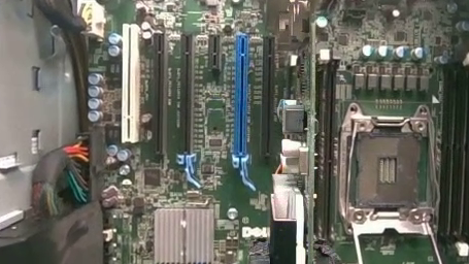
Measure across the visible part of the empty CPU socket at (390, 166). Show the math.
Physical span ≈ 7.4 cm
Edge pixels: (339, 163), (430, 169)
Span in pixels = √((430 - 339)² + (169 - 163)²) = 91 px
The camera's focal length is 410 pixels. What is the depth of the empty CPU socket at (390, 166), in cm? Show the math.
Distance from the camera = focal length · physical span / span in pixels = 410 · 7.4 / 91 = 33.3 cm
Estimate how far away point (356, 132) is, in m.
0.315
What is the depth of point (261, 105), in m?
0.311
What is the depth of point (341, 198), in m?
0.318
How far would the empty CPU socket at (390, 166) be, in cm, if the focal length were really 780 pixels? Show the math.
Distance from the camera = focal length · physical span / span in pixels = 780 · 7.4 / 91 = 63.4 cm
